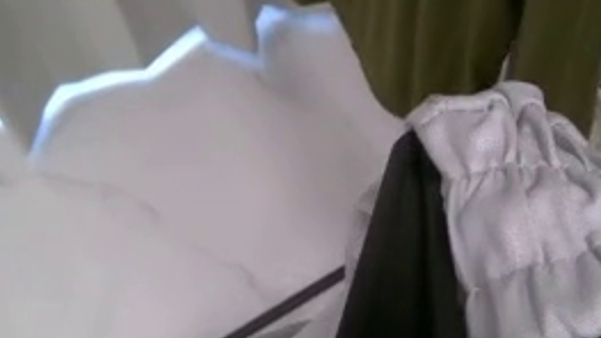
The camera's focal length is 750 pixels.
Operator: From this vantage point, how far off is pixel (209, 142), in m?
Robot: 1.32
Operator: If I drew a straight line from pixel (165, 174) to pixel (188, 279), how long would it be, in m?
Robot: 0.21
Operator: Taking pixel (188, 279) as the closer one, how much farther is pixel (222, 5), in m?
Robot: 0.21
